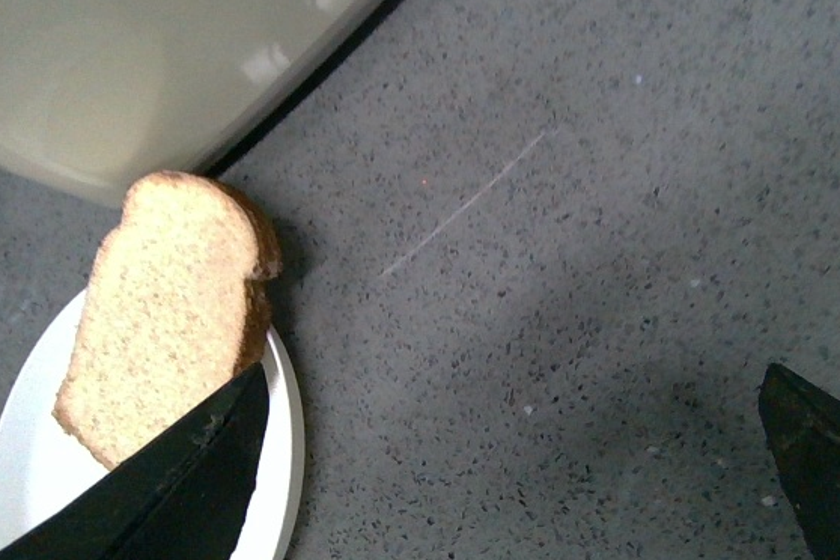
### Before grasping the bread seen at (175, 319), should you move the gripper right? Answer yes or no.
No

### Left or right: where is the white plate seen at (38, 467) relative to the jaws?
Left

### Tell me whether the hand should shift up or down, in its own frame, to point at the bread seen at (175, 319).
Down

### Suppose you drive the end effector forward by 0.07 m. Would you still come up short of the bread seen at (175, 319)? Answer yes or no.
Yes

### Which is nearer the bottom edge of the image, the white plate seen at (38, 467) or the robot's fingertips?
The white plate seen at (38, 467)

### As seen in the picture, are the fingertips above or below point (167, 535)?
Above

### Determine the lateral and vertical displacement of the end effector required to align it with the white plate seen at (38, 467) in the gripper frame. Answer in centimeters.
Left: 21.4 cm, down: 17.4 cm

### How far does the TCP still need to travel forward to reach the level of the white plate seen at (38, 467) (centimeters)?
12.4 cm

